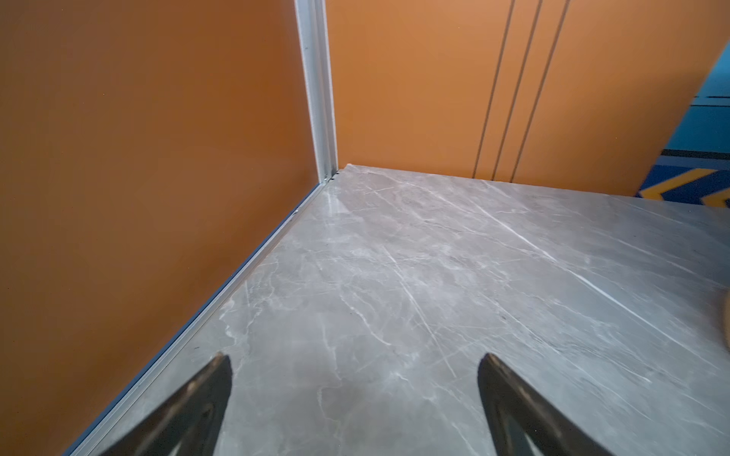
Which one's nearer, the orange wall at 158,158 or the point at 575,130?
orange wall at 158,158
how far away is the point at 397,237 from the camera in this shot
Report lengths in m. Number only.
0.401
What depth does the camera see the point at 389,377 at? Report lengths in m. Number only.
0.242
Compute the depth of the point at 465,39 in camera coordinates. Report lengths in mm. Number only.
437
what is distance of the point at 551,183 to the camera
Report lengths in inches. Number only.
20.0
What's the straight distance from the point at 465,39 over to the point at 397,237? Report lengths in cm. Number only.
34.1
